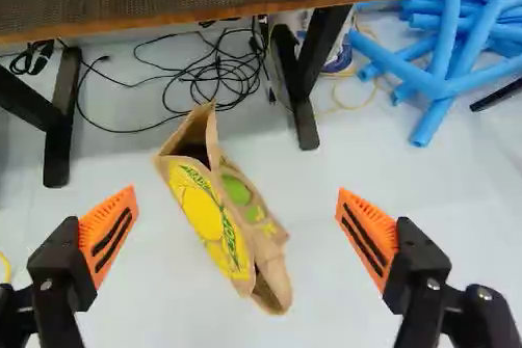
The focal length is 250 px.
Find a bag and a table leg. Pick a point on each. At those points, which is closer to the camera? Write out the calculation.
Bag: at (242, 236), depth ≈ 52.7 cm
Table leg: at (303, 70), depth ≈ 79.3 cm
Comparison: 52.7 < 79.3
Closer: bag
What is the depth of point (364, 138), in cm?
92.2
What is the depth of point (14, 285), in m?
0.732
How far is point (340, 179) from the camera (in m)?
0.862
